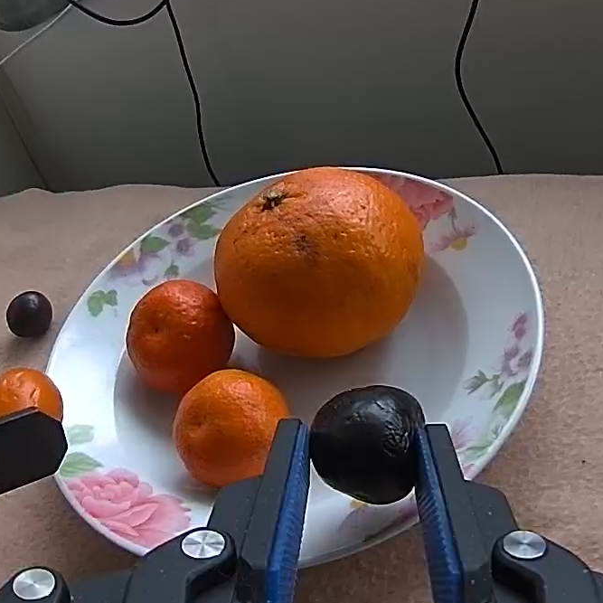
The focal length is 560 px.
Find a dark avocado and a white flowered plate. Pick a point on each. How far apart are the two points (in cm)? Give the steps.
Dark avocado: at (368, 444), depth ≈ 11.4 cm
White flowered plate: at (497, 306), depth ≈ 18.0 cm
Offset across the image ≈ 5.2 cm
Depth offset = 18.0 − 11.4 = 6.6 cm
Distance = √(offset across the image² + depth offset²) = √(5.2² + 6.6²) = 8.4 cm
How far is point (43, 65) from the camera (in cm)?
45.2
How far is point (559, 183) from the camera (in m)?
0.26
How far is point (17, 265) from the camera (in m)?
0.30
